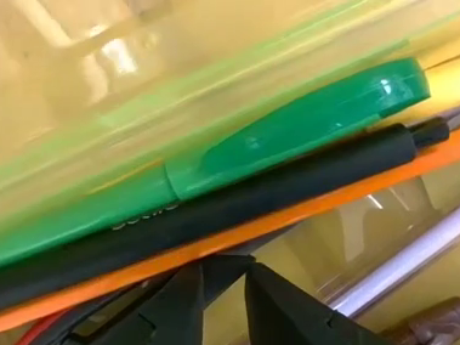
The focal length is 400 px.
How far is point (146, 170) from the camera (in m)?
0.11
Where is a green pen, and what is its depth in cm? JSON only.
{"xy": [364, 97], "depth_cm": 9.1}
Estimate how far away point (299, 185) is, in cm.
9.7
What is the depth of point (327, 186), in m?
0.10
